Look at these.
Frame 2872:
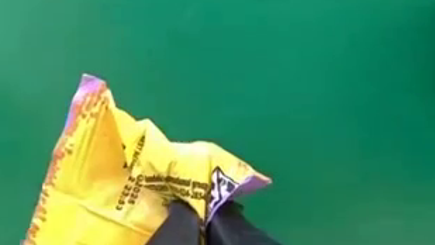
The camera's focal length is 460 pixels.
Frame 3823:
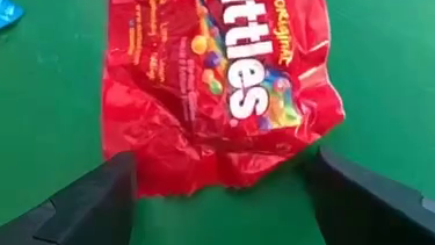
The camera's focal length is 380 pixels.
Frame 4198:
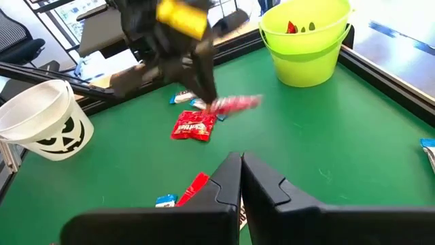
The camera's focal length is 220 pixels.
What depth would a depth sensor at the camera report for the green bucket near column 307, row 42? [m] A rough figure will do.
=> 0.34
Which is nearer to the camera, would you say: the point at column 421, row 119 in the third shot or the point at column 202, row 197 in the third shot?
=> point at column 202, row 197 in the third shot
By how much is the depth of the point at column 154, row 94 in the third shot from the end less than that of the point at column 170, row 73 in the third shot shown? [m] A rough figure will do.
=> 0.05
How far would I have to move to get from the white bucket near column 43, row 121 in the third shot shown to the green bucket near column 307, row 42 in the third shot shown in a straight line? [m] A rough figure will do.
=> 0.47
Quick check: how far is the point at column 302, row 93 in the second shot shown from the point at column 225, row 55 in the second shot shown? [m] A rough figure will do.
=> 0.02
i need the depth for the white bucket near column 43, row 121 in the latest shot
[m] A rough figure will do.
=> 0.39
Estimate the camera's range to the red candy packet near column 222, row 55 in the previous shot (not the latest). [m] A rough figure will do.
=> 0.10
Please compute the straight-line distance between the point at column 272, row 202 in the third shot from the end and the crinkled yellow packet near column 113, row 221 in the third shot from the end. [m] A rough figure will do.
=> 0.10
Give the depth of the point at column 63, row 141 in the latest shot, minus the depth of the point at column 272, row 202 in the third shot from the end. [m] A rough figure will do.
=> 0.23
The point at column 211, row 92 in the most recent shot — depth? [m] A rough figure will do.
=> 0.28
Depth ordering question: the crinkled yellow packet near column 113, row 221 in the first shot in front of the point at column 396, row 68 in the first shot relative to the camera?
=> yes
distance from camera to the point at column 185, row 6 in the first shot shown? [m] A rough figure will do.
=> 0.21
